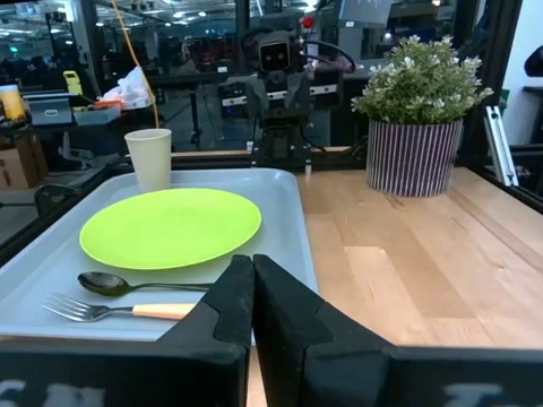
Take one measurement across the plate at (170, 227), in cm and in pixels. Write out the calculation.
Physical size ≈ 24.1 cm
Edges: (81, 242), (261, 214)
Size in pixels = √((261 − 81)² + (242 − 214)²) = 182 px
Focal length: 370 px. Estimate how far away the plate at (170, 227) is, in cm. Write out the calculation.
Distance from the camera = focal length × physical size ÷ size in pixels = 370 × 24.1 ÷ 182 = 49.0 cm
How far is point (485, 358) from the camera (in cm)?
3.4
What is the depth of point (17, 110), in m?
2.22
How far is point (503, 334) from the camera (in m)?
0.32
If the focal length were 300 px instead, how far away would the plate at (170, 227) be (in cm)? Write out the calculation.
Distance from the camera = focal length × physical size ÷ size in pixels = 300 × 24.1 ÷ 182 = 39.7 cm
